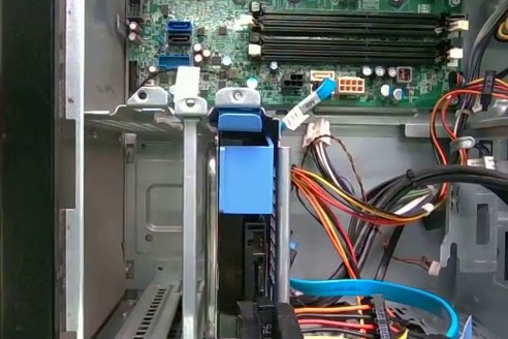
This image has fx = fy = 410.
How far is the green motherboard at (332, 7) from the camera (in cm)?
30.0
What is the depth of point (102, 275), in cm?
24.1
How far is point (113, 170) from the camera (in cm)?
27.7
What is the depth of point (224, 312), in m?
0.162
